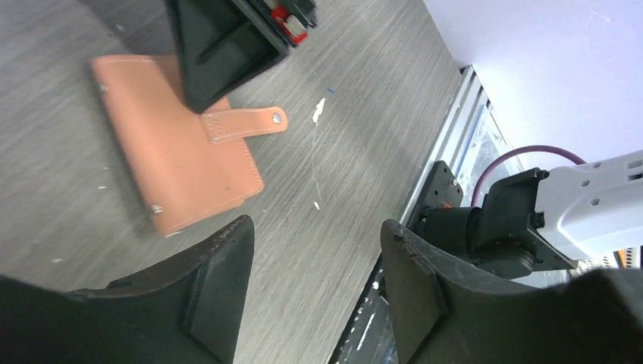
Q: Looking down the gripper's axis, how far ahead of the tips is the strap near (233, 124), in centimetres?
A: about 9.7 cm
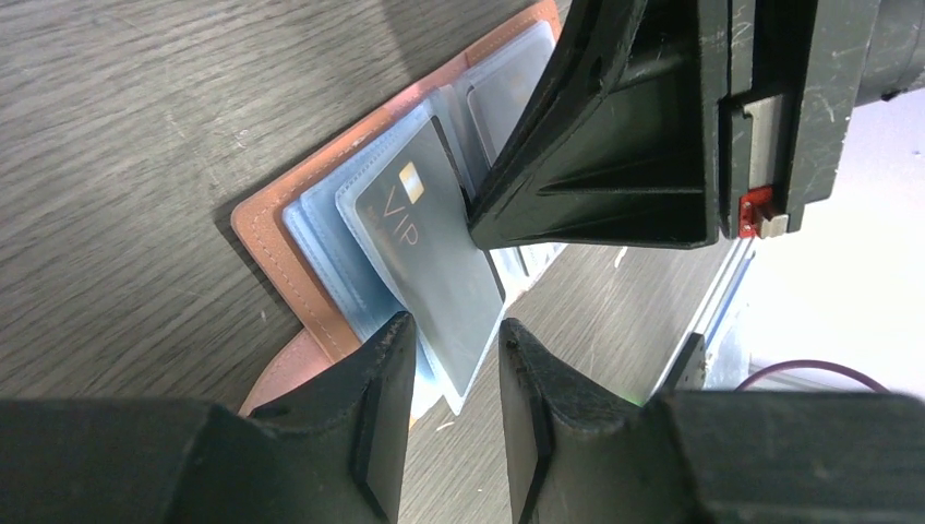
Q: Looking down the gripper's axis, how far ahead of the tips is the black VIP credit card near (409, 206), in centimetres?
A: about 2.7 cm
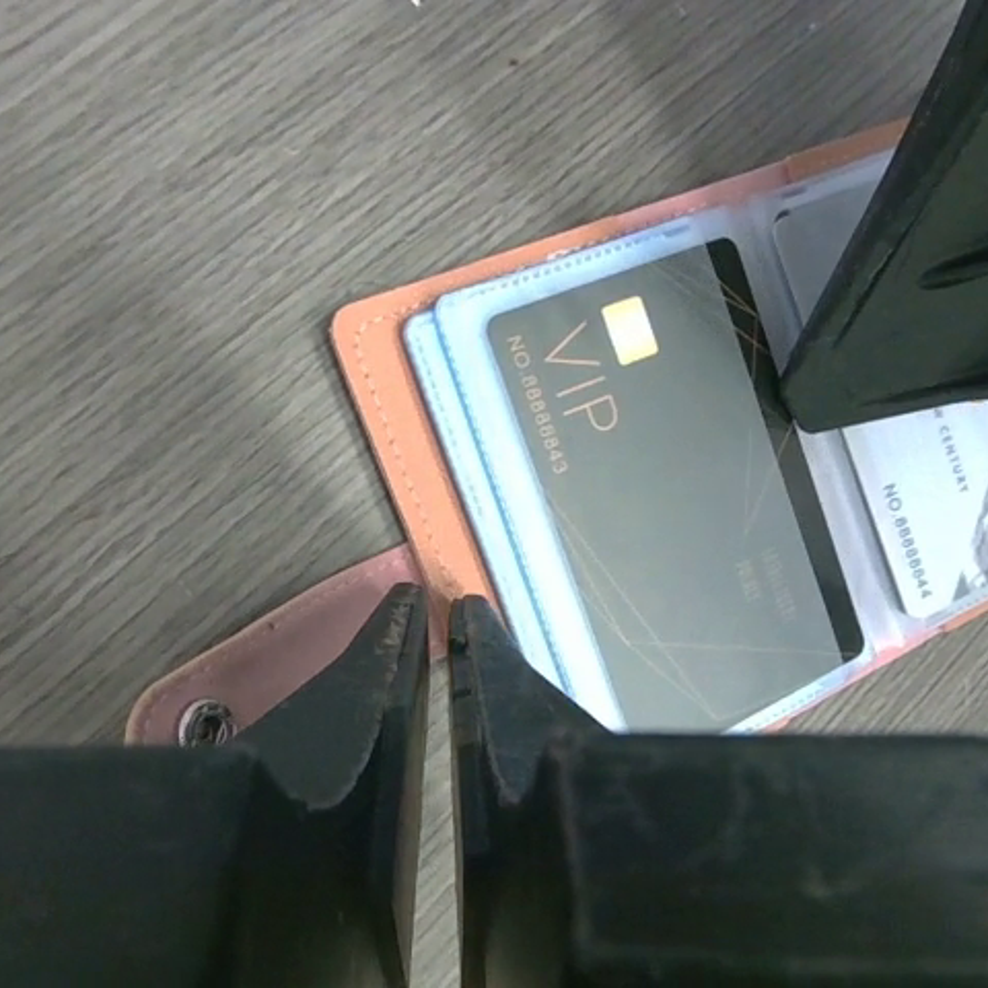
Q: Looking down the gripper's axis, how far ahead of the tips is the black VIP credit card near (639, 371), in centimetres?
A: about 3.9 cm
